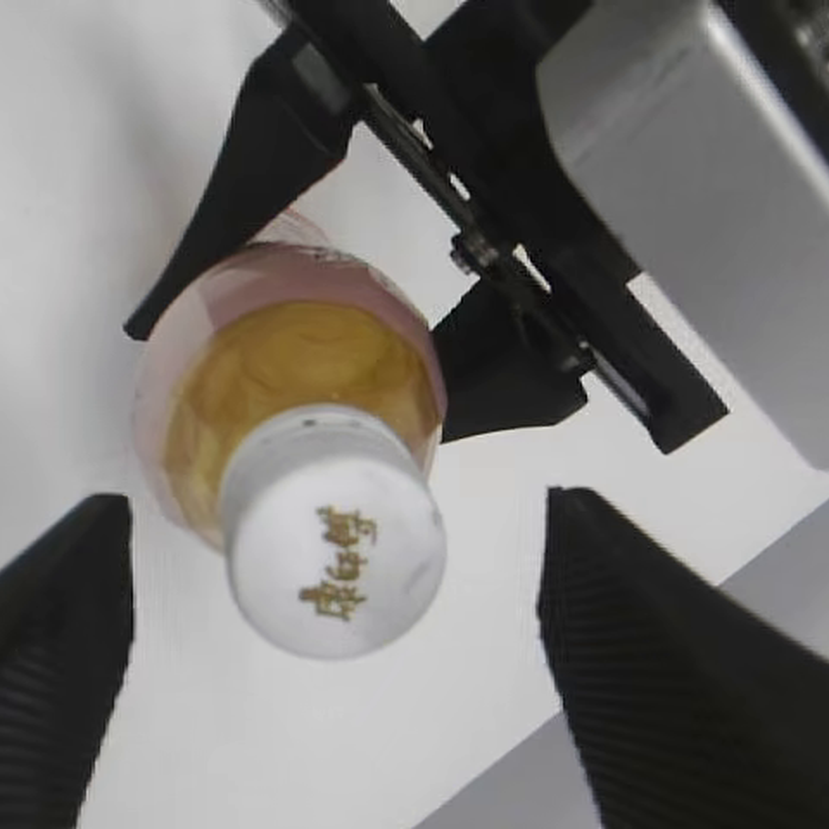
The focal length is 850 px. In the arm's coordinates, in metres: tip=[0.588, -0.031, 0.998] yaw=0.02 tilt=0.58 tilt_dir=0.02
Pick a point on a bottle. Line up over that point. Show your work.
Bottle: pixel (289, 410)
Spot straight below the gripper: (344, 560)
Offset right in the picture ≈ 0.006 m (as if seen from straight overhead; perspective puts the point's pixel left of the landing spot)
Offset up in the picture ≈ 0.012 m
Picture right, in the arm's axes = (cos(yaw), sin(yaw)) = (cos(0.02), sin(0.02)) = (1.000, 0.020)
Picture up, in the arm's axes = (-sin(yaw), cos(yaw)) = (-0.020, 1.000)
Move = offset right × picture right + offset up × picture up = 0.006 × (1.000, 0.020) + 0.012 × (-0.020, 1.000) = (0.006, 0.012) m
Goal = tip + move = (0.588, -0.031) + (0.006, 0.012) = (0.594, -0.019) m
Length of the move = √(0.006² + 0.012²) = 0.013 m
Lined up before the move (within 0.02 m)? 0.013 < 0.02, so yes
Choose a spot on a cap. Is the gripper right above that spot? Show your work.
Cap: pixel (327, 510)
Spot straight below the gripper: (344, 560)
Offset right in the picture ≈ -0.003 m
Offset up in the picture ≈ 0.009 m
Picture right, in the arm's axes = (cos(yaw), sin(yaw)) = (cos(0.02), sin(0.02)) = (1.000, 0.020)
Picture up, in the arm's axes = (-sin(yaw), cos(yaw)) = (-0.020, 1.000)
Move = offset right × picture right + offset up × picture up = -0.003 × (1.000, 0.020) + 0.009 × (-0.020, 1.000) = (-0.003, 0.009) m
Goal = tip + move = (0.588, -0.031) + (-0.003, 0.009) = (0.585, -0.022) m
Length of the move = √((-0.003)² + 0.009²) = 0.009 m
Lined up (within 0.02 m)? 0.009 < 0.02, so yes
